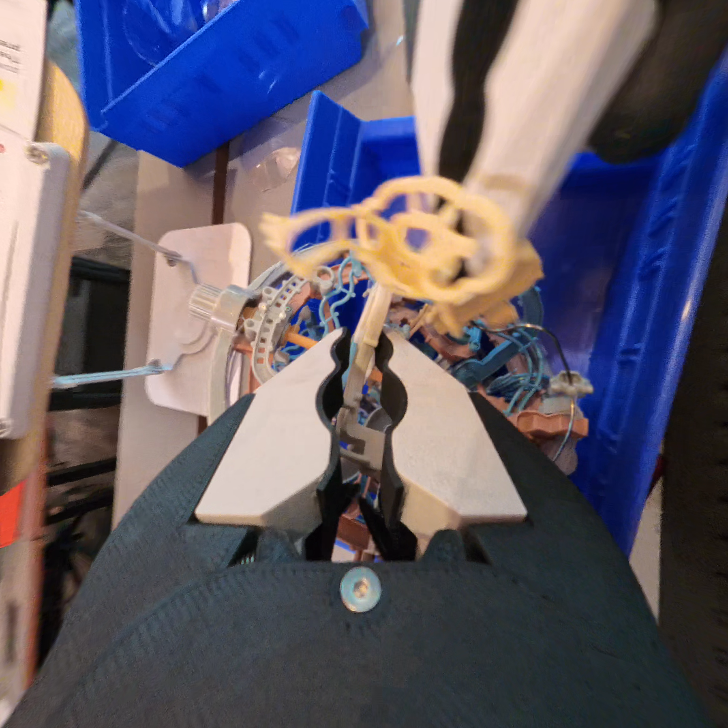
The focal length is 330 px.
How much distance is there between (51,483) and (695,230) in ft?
7.332

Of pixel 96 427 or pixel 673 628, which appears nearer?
pixel 673 628

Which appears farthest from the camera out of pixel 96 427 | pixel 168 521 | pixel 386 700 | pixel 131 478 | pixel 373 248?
pixel 96 427

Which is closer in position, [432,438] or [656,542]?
[432,438]

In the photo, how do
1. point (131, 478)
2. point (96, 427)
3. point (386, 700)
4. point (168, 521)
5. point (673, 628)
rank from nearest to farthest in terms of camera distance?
point (386, 700) < point (168, 521) < point (673, 628) < point (131, 478) < point (96, 427)

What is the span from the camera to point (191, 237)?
0.408 metres

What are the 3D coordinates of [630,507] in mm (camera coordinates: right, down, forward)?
(107, 58, 132)

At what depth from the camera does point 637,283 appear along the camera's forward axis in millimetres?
178

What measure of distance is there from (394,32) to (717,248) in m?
0.315

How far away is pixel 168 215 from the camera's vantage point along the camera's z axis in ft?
1.419

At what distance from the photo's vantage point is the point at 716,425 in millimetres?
190

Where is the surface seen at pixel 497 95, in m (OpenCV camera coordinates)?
(0.031, -0.063, 0.076)

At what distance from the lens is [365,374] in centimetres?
12.4

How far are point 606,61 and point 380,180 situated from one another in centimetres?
24.5

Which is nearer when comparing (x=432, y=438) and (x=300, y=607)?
(x=300, y=607)

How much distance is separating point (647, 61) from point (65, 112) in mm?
341

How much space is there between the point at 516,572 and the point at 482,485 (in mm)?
17

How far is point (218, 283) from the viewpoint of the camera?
386 millimetres

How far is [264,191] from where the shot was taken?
0.362 m

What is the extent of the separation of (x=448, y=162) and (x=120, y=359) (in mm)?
1535

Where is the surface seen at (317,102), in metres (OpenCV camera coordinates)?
(-0.031, -0.171, 0.212)

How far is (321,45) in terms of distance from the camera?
28.8 centimetres

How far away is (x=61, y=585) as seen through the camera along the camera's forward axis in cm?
136.3
